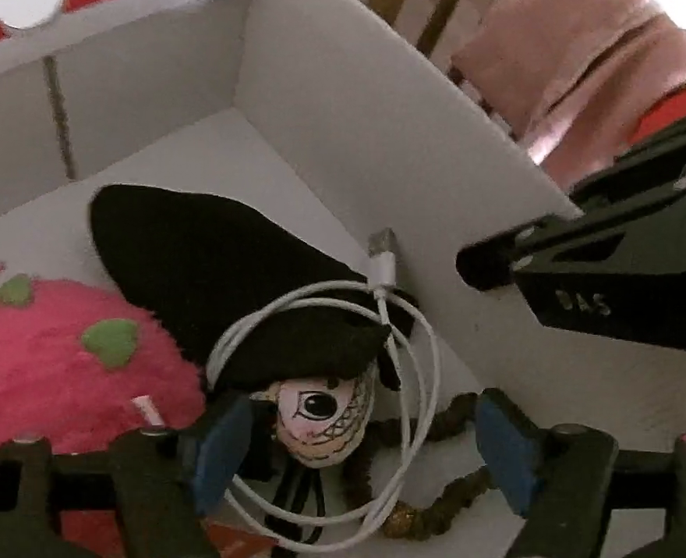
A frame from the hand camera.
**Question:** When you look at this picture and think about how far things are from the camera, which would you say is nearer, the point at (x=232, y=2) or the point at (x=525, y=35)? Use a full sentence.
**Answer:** Of the point at (x=232, y=2) and the point at (x=525, y=35), the one in front from the camera's view is the point at (x=232, y=2).

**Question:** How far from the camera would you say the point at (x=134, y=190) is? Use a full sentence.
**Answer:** The distance from the camera to the point at (x=134, y=190) is 9.5 in.

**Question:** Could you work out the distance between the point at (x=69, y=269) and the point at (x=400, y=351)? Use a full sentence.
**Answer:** A string stretched from the point at (x=69, y=269) to the point at (x=400, y=351) would measure 6.0 in.

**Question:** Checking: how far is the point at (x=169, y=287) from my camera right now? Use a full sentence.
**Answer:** The range from the camera to the point at (x=169, y=287) is 9.0 in.

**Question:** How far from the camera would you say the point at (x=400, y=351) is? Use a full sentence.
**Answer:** The point at (x=400, y=351) lies at roughly 9.8 in from the camera.

